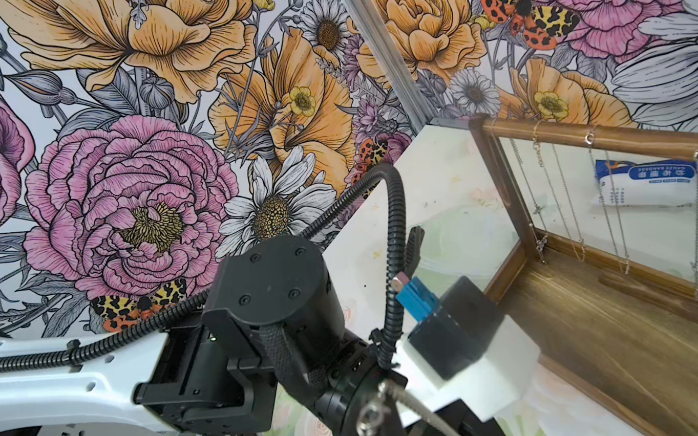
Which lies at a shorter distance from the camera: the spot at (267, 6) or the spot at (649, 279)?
The spot at (649, 279)
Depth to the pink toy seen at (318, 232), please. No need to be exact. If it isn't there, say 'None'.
None
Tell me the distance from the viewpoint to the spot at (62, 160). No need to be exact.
Approximately 587 mm
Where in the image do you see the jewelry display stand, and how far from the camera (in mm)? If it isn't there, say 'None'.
(659, 370), 342 mm
